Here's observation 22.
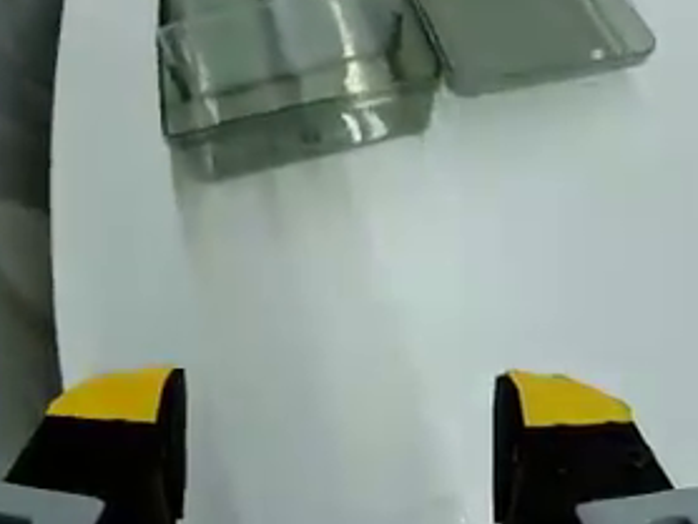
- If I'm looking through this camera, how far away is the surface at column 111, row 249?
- The camera is 9.1 inches from the surface at column 111, row 249.
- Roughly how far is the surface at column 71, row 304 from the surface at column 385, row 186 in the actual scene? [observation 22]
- Roughly 6.1 inches in a straight line.
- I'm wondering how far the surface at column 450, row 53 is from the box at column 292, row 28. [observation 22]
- I'd say 2.9 inches.
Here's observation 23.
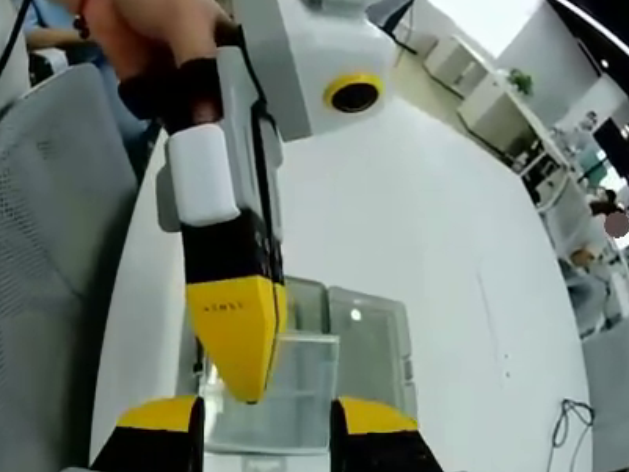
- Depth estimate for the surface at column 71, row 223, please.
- It's roughly 9.0 inches from the lens.
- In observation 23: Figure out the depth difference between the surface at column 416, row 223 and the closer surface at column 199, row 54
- Roughly 17.4 inches farther from the camera.
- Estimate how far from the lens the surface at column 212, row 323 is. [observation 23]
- The surface at column 212, row 323 sits about 4.2 inches away.
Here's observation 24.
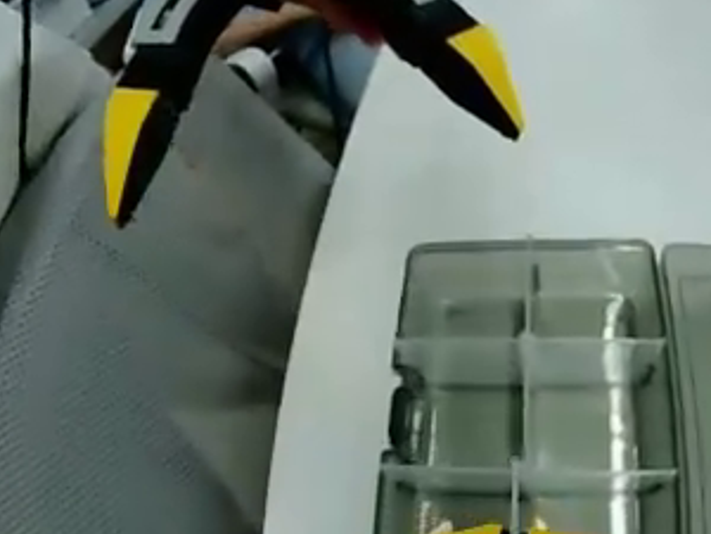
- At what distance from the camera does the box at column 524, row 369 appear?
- It's 8.3 inches away.
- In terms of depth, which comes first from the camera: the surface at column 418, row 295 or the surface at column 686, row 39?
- The surface at column 418, row 295 sits closer.
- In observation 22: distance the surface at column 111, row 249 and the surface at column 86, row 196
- Roughly 1.3 inches.
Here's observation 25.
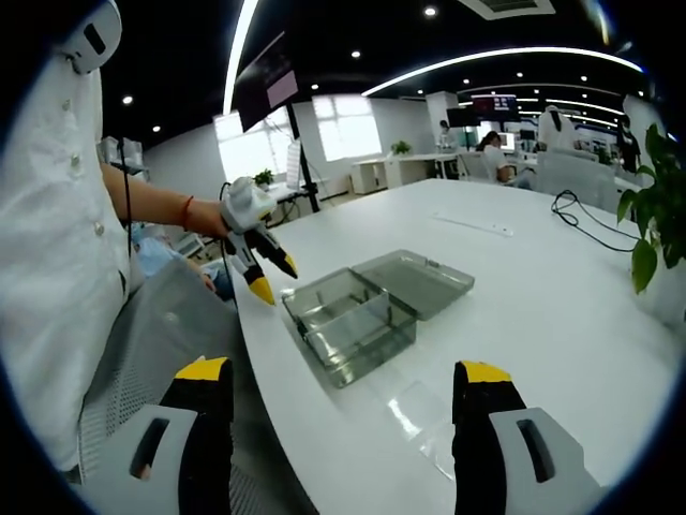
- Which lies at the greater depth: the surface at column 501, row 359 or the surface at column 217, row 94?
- That would be the surface at column 217, row 94.
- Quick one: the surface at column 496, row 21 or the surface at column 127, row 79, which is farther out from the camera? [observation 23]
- That's the surface at column 496, row 21.
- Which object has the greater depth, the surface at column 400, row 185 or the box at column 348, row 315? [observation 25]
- The surface at column 400, row 185 is farther.
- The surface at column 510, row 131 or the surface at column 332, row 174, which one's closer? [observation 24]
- The surface at column 510, row 131, I think.
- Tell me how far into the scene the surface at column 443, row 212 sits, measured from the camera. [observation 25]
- Roughly 25.9 inches.
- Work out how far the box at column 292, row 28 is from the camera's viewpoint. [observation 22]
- Maybe 8.9 inches.
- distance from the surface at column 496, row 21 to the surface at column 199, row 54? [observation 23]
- Roughly 230.5 inches.
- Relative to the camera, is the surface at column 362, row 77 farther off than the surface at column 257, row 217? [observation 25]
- Yes
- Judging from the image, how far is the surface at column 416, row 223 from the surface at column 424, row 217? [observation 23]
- 1.4 inches
